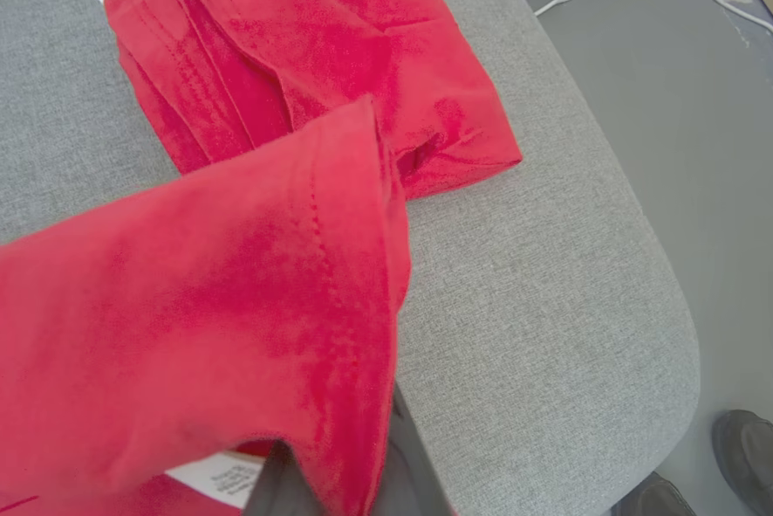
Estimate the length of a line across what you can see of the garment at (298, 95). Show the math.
True size: about 16.0 cm
Endpoints: (137, 95), (496, 95)
Apparent size = 496 - 137 = 359 px
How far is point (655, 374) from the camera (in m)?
0.226
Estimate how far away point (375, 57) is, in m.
0.187
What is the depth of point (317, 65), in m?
0.175
